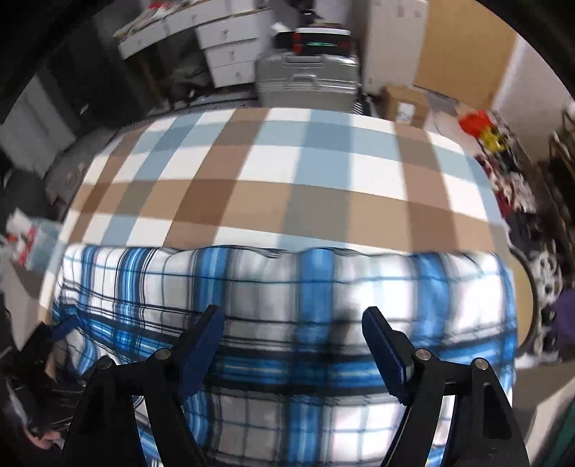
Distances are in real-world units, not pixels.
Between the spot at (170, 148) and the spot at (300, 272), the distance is 27.2 cm.
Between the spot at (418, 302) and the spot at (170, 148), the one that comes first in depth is the spot at (418, 302).
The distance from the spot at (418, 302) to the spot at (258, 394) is 13.3 cm.
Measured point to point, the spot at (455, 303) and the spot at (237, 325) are 17.0 cm apart.
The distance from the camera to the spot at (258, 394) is 13.4 cm.
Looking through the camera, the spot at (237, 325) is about 15.0 cm away.
